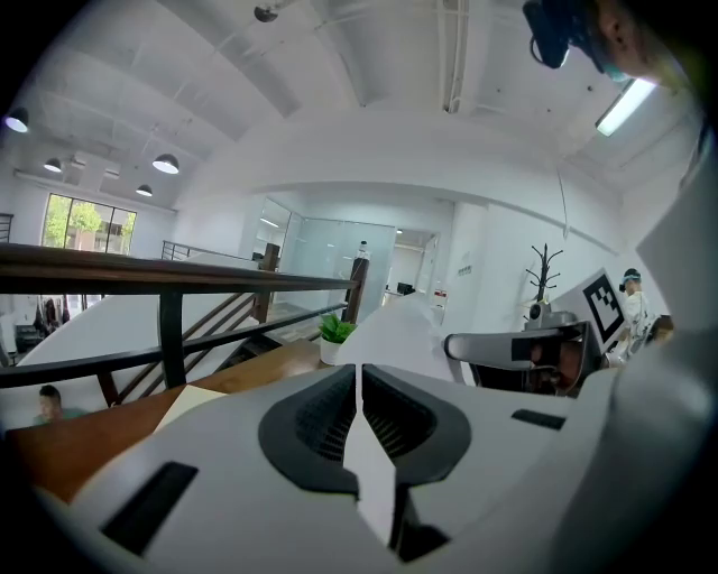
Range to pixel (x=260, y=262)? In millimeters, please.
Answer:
Around 2309 mm.
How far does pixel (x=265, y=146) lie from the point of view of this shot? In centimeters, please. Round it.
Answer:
234 cm from the camera.
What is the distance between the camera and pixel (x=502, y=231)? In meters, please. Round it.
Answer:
Depth: 1.38 m.
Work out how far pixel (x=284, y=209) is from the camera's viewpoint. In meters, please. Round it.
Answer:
3.81 m, roughly.
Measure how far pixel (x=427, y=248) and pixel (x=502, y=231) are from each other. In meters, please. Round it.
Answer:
Just about 2.33 m.
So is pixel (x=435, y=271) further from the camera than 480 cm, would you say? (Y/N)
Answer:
N
